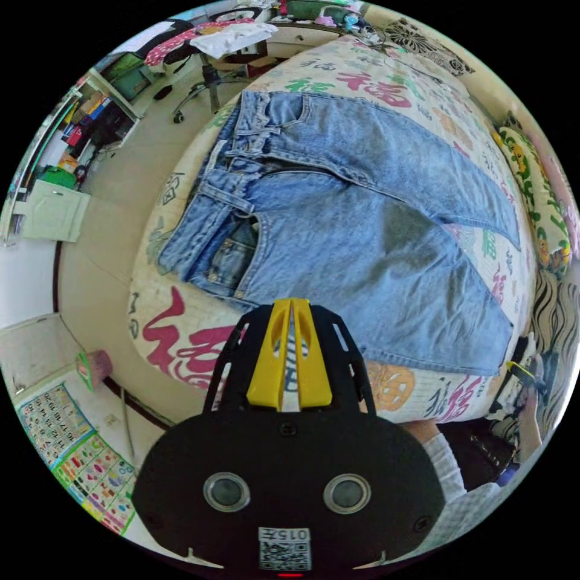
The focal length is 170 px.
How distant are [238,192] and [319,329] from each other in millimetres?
169

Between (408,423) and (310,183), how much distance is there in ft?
1.493

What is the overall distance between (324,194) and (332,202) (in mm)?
15

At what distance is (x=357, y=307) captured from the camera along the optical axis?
0.211 m

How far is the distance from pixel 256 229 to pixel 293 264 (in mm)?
60

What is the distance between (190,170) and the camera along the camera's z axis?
0.187 metres

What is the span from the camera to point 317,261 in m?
0.204

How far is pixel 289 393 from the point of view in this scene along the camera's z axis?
0.221 meters

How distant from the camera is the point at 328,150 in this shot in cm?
18.8

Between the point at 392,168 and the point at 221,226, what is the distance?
26.2cm

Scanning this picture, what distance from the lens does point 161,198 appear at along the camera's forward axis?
0.193 metres

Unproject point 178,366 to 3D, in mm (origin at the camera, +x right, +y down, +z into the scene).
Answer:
(-169, 105, 206)

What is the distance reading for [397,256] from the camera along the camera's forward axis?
20.4 cm

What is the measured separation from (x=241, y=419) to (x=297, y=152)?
277mm

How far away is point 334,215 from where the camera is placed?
19.8 centimetres

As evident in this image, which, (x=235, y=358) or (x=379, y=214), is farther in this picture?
(x=379, y=214)

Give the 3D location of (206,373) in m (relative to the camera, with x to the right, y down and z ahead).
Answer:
(-0.122, 0.110, 0.210)

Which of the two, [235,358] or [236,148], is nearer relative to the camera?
[235,358]

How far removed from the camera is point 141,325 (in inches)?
7.76

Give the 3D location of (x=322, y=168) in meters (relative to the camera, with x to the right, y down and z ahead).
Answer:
(0.040, -0.165, 0.181)
